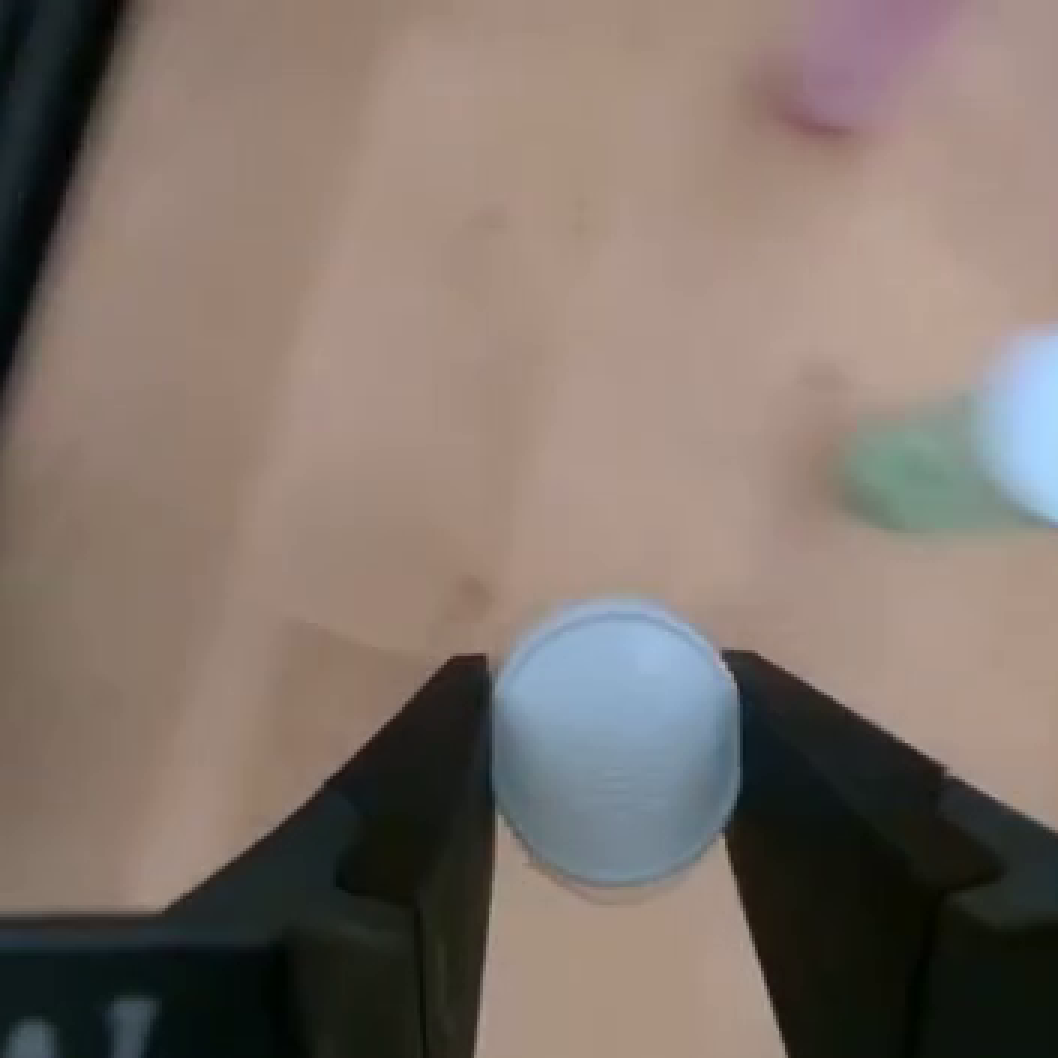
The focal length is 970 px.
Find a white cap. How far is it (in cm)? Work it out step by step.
Pixel: (618, 699)
Edge pixels: (615, 600), (615, 885)
Span in pixels = 885 - 600 = 285 px
Actual span: about 2.9 cm
Distance = focal length * actual span / span in pixels = 970 * 2.9 / 285 = 9.9 cm
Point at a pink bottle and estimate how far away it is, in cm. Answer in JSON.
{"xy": [864, 61], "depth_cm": 18.2}
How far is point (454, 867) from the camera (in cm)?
7.4
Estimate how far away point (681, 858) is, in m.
0.098
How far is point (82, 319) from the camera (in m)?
0.179
